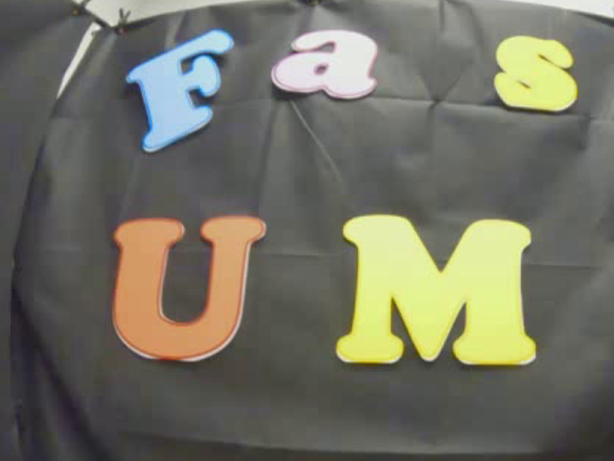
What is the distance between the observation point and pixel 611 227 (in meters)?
0.801

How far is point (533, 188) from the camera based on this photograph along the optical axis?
88.5 centimetres

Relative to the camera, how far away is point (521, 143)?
934 millimetres

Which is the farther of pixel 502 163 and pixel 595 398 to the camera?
pixel 502 163

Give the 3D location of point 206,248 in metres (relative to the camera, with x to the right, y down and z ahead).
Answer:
(-0.197, 0.032, 0.941)

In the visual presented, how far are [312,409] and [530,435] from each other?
365 millimetres

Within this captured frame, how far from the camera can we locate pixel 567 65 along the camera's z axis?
1.021 metres

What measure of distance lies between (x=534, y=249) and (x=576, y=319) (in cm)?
16.8

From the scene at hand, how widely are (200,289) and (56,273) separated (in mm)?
357

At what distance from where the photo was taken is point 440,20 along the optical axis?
44.79 inches

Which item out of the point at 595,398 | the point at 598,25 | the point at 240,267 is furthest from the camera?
the point at 598,25

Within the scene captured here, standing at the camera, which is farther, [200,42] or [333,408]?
[200,42]

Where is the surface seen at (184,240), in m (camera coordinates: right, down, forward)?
(-0.247, 0.014, 0.960)

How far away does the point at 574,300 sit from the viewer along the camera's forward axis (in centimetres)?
74.9

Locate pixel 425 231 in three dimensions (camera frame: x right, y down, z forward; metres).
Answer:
(0.215, 0.000, 0.878)

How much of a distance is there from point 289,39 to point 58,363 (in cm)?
100.7

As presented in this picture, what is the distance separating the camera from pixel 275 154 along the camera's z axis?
1.009 metres

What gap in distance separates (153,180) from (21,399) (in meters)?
0.608

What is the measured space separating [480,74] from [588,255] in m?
0.550

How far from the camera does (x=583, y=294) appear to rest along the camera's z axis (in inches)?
29.49

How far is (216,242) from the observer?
0.940m

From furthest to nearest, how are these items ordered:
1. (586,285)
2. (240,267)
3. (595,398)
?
(240,267) → (586,285) → (595,398)
